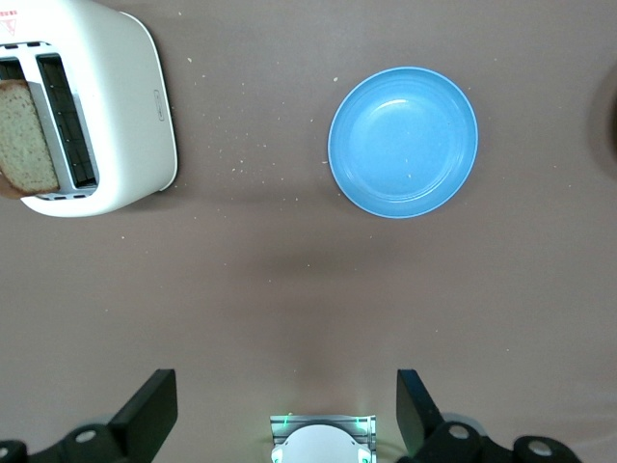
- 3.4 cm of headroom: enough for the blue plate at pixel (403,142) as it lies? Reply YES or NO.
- YES
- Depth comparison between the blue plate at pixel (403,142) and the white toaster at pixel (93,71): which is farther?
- The blue plate
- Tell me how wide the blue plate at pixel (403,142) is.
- 19.6 cm
